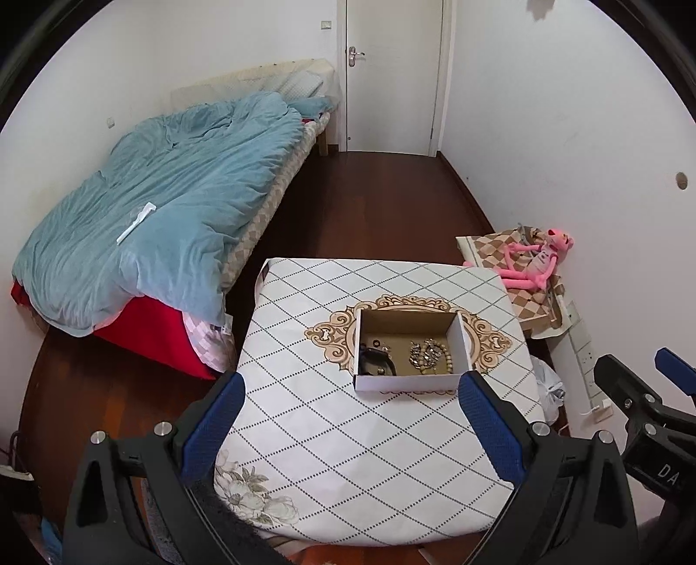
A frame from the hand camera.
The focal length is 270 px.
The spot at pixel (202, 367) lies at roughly 0.62 metres from the camera.
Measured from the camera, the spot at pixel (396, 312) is 0.44 metres away.
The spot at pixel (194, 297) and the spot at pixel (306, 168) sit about 1.86 metres from each other.
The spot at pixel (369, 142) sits 2.19 metres from the camera.
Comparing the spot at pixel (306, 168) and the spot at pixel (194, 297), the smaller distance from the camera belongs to the spot at pixel (194, 297).
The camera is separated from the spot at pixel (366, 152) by 2.27 metres.
